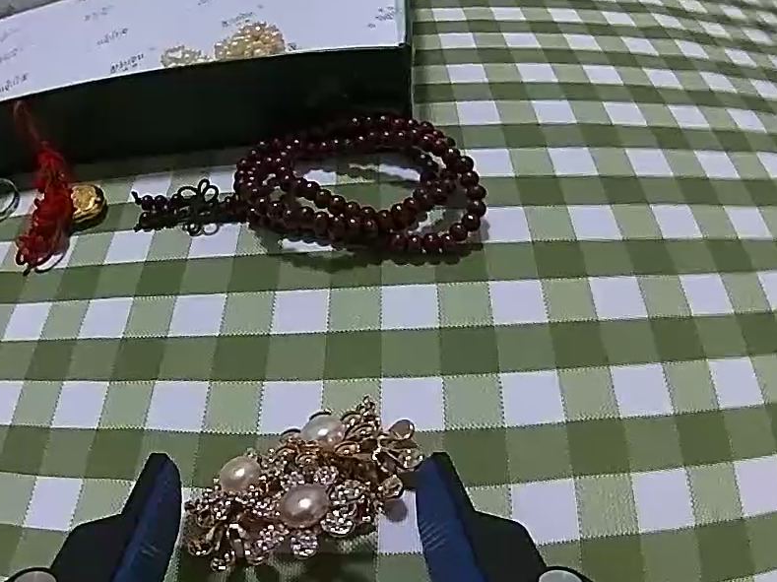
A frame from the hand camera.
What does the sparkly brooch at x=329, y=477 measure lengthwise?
About 5.5 cm.

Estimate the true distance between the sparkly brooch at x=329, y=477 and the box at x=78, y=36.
Looks like 29.9 cm.

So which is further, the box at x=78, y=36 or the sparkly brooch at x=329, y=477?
The box.

